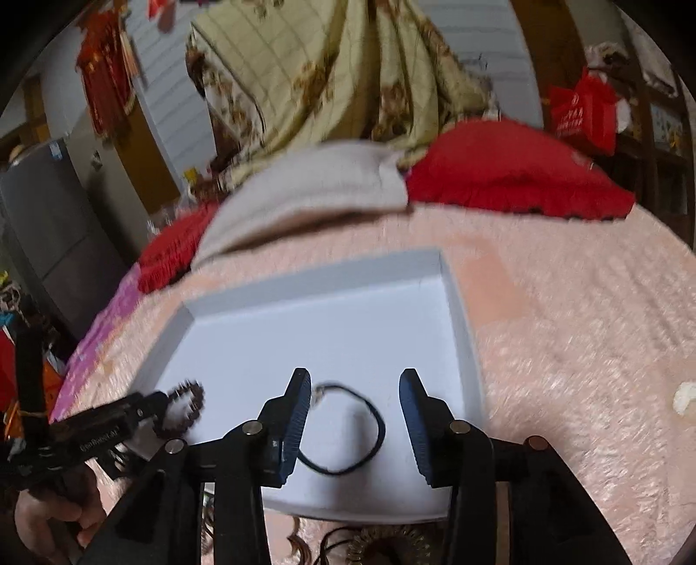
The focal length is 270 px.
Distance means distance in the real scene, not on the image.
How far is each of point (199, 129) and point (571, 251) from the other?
140.1 centimetres

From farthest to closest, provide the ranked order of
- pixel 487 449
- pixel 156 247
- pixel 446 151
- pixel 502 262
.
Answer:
pixel 156 247 → pixel 446 151 → pixel 502 262 → pixel 487 449

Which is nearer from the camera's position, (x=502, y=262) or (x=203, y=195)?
(x=502, y=262)

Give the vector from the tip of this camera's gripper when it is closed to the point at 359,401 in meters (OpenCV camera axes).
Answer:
(0.005, 0.026, 0.044)

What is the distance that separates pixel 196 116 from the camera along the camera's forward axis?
0.852m

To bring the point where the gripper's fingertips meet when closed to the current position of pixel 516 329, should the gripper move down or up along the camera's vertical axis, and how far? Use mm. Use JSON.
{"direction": "up", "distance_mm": 22}

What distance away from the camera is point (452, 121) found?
2.356 ft

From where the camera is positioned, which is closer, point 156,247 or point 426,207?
point 426,207

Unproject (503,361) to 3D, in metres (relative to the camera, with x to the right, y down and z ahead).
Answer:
(0.104, 0.035, 0.159)

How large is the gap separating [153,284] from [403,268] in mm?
566

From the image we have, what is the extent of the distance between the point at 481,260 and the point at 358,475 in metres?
0.219

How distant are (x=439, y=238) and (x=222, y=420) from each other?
0.289 meters

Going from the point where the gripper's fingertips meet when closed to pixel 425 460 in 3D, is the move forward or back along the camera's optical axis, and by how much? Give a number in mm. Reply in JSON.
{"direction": "back", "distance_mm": 58}

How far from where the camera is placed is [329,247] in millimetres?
352

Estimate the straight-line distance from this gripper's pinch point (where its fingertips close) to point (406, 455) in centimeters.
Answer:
5.9

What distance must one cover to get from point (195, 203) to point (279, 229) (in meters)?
0.696

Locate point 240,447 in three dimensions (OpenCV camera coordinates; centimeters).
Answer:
(-3.2, 4.0, 6.6)

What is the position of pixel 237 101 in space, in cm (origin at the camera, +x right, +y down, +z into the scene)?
(-43.6, -80.4, 74.1)

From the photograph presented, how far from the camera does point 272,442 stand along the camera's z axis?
2.89 inches

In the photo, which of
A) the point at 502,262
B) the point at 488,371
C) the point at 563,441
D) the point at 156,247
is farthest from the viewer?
the point at 156,247

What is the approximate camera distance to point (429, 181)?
14.94 inches

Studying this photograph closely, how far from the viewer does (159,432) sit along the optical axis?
0.193 m

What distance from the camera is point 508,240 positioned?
252 millimetres

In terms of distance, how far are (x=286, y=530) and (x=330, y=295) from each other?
214mm

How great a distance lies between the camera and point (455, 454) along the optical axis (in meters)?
0.068

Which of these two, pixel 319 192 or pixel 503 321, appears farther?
pixel 319 192

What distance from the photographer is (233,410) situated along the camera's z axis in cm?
19.8
